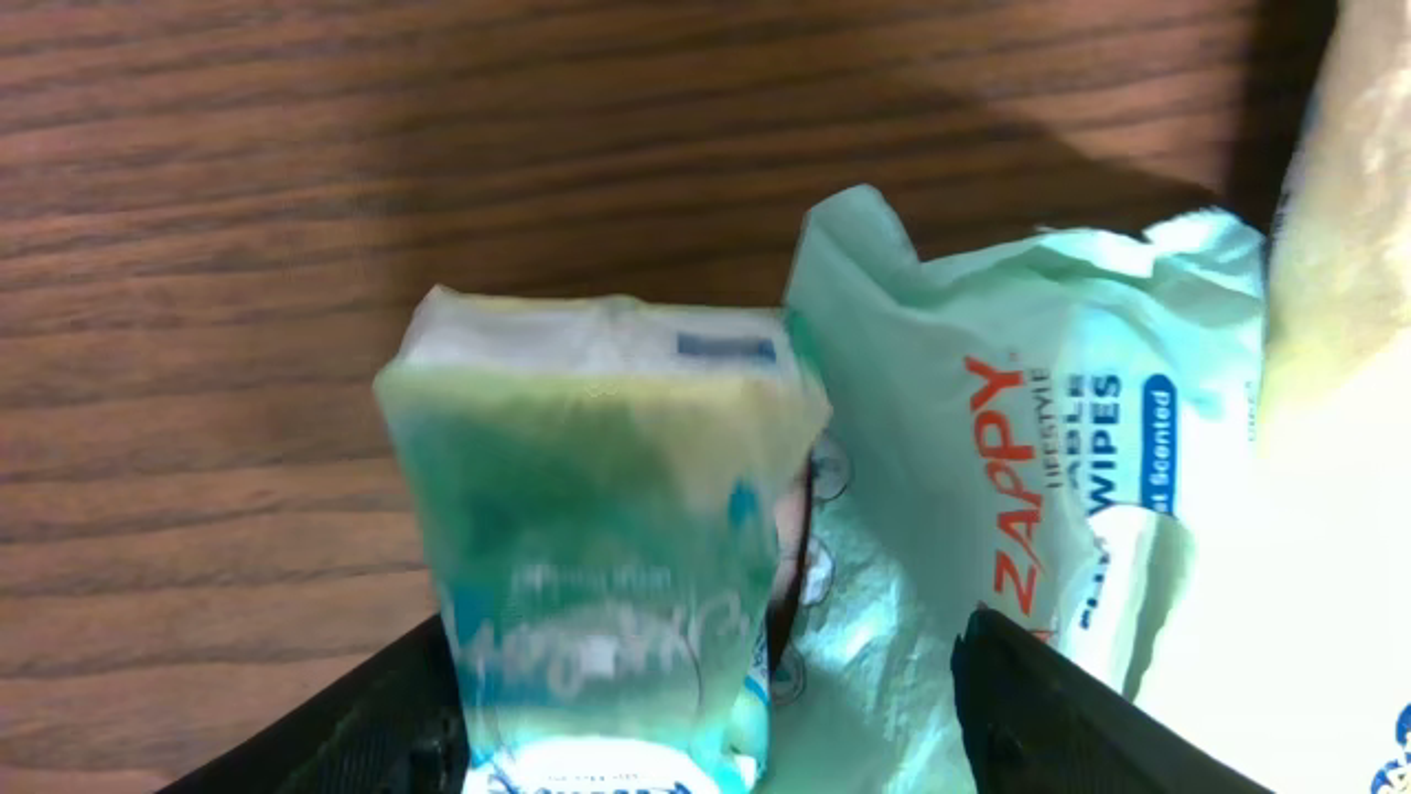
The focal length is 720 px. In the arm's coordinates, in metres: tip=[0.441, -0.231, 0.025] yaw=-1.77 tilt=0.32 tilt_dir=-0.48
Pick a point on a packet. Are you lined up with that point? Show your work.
Packet: at (1041, 360)
Spot straight below the gripper: (703, 651)
Error right in the image: about 0.042 m
Error up in the image: about 0.039 m
Image right, in the arm's axes = (cos(yaw), sin(yaw)) = (cos(-1.77), sin(-1.77)) = (-0.198, -0.980)
Image up, in the arm's axes = (-sin(yaw), cos(yaw)) = (0.980, -0.198)
Move = error right * image right + error up * image up = 0.042 * (-0.198, -0.980) + 0.039 * (0.980, -0.198) = (0.030, -0.049) m
New position = tip + move = (0.441, -0.231) + (0.030, -0.049) = (0.471, -0.280) m
Length of the move = sqrt(0.030^2 + (-0.049)^2) = 0.057 m
Lined up (within 0.02 m)? 0.057 >= 0.02, so no
